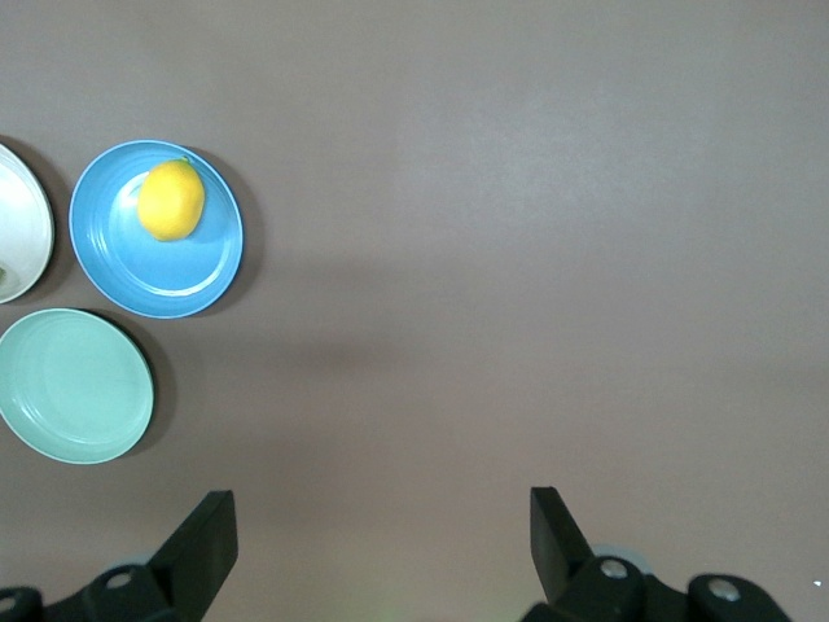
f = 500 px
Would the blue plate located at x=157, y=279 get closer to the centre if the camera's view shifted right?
no
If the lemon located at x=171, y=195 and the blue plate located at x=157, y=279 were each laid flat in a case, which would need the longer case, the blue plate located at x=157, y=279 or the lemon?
the blue plate
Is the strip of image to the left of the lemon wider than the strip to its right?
no
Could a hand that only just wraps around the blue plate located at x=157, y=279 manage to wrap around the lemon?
yes
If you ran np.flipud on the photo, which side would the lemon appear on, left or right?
left
